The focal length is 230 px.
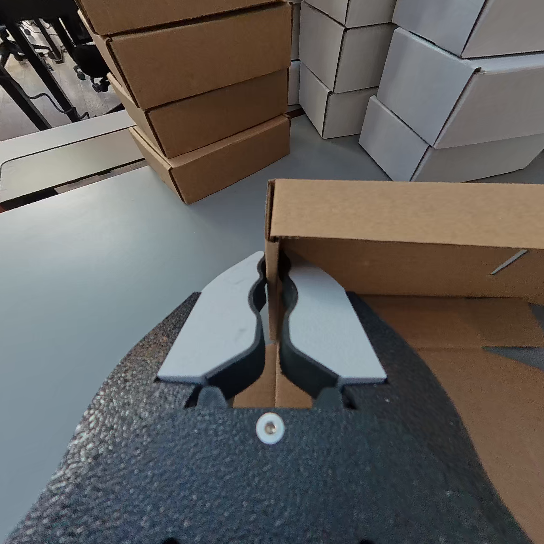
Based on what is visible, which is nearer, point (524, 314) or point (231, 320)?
point (231, 320)

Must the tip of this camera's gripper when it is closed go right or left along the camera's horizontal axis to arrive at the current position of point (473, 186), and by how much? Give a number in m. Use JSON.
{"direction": "right", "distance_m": 0.093}

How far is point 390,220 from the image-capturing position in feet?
0.300

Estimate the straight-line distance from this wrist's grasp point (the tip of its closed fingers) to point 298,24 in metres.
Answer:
0.337

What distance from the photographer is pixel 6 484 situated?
0.129 metres

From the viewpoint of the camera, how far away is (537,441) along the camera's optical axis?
0.436ft

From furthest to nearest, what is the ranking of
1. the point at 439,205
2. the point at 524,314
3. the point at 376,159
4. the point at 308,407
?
the point at 376,159 → the point at 524,314 → the point at 308,407 → the point at 439,205

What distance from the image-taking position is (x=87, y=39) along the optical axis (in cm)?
143.3

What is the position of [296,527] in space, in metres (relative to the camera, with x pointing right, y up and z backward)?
(0.004, -0.042, -0.037)

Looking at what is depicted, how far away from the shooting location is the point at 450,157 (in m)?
0.214

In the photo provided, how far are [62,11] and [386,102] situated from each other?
5.025 ft

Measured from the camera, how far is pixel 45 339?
17.4 cm

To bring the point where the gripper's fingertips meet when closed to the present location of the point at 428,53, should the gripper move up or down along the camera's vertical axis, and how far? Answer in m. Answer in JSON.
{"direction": "up", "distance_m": 0.160}

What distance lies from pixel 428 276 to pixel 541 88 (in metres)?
0.165

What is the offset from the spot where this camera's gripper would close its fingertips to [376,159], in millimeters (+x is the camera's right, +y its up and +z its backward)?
(125, 124, -130)

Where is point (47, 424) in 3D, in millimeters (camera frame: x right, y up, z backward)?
(-142, -96, -144)

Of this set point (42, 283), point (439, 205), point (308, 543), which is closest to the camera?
point (308, 543)

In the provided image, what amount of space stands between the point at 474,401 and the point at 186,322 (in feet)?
0.599

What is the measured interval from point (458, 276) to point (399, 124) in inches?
6.41

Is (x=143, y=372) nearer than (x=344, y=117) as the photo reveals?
Yes

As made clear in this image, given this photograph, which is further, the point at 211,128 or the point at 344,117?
the point at 344,117

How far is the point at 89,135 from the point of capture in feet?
1.096

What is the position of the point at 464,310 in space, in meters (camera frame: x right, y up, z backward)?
(0.148, -0.029, -0.175)

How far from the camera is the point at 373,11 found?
0.207 metres

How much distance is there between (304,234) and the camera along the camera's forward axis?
0.278 ft

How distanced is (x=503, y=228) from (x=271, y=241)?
3.56 inches
